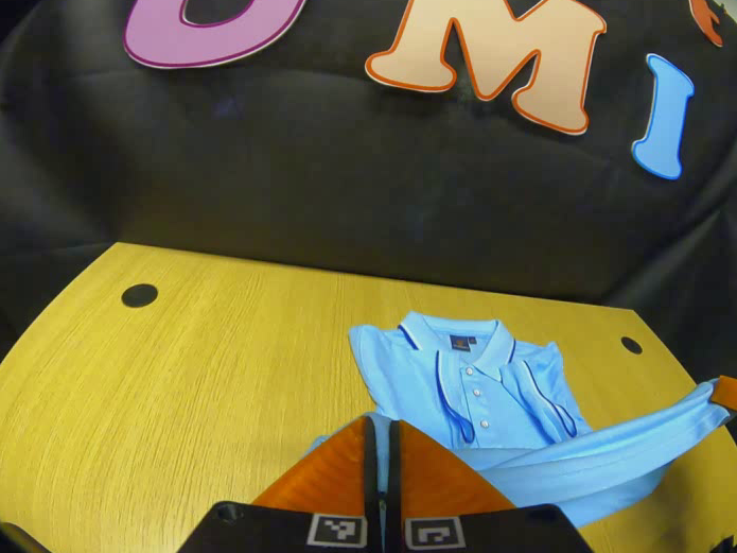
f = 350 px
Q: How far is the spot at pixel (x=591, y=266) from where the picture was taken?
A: 0.526 metres
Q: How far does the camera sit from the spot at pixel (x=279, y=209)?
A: 0.446 metres
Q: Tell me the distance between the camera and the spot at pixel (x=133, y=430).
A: 0.226 metres
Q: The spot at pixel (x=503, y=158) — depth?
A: 0.407 metres
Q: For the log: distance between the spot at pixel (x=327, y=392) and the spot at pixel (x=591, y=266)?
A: 0.518 metres
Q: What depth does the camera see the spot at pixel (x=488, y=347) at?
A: 0.402 metres
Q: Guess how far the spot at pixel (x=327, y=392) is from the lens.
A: 0.321 metres
